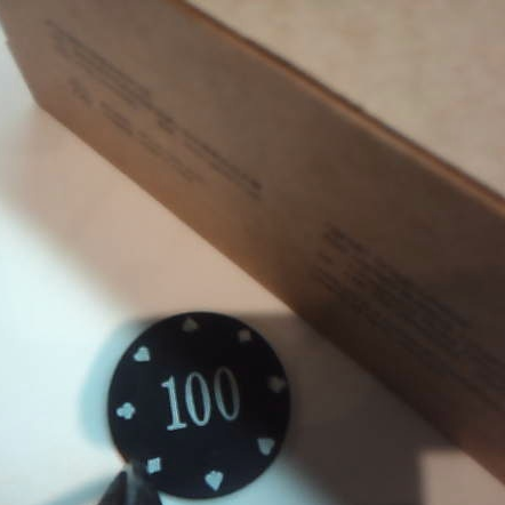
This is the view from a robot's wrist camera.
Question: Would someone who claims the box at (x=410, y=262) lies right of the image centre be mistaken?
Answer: no

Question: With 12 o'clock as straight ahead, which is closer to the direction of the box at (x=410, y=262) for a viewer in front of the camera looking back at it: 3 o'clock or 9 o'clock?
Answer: 9 o'clock

